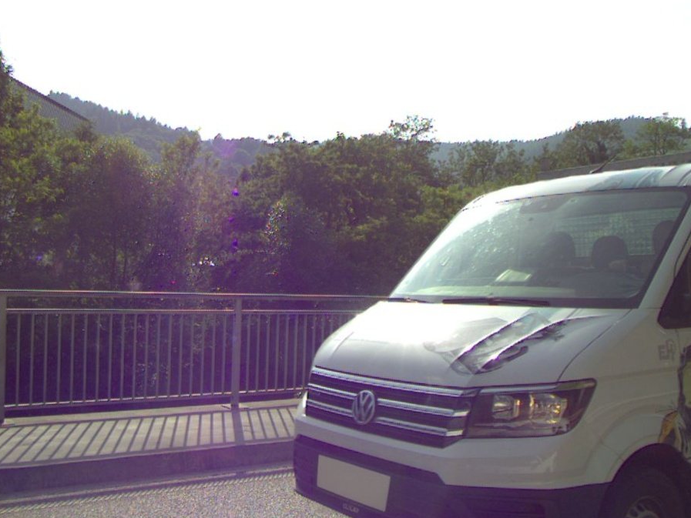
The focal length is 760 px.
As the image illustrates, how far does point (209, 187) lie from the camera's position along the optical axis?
35405mm

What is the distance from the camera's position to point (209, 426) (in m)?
6.95

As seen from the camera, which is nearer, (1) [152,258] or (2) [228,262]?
(1) [152,258]

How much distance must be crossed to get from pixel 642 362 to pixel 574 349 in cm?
33

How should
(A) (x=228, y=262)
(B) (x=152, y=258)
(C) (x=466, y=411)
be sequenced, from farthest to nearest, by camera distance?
1. (A) (x=228, y=262)
2. (B) (x=152, y=258)
3. (C) (x=466, y=411)

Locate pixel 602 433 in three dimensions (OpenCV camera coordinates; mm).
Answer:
(1286, 861, 4076)

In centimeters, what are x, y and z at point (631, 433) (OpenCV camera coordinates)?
(142, 86, 408)

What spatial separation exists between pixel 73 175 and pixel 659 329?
101ft

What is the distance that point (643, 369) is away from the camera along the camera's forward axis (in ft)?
13.7

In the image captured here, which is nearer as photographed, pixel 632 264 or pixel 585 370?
pixel 585 370

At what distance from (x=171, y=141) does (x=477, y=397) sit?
29.9 m

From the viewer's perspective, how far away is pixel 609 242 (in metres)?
6.82

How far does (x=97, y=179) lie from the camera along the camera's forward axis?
3123cm

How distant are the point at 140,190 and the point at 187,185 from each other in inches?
77.3

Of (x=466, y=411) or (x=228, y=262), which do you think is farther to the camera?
(x=228, y=262)

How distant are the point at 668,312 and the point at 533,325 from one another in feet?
2.33

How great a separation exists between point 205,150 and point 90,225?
20.8ft

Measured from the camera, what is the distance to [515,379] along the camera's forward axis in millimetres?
4537

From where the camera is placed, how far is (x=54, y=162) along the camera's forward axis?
3290cm

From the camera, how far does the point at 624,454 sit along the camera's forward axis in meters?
4.02

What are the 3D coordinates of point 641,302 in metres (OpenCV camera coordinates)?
(1.66, 0.24, 4.63)

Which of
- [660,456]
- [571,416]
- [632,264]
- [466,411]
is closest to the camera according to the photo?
[660,456]

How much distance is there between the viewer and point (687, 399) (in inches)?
165
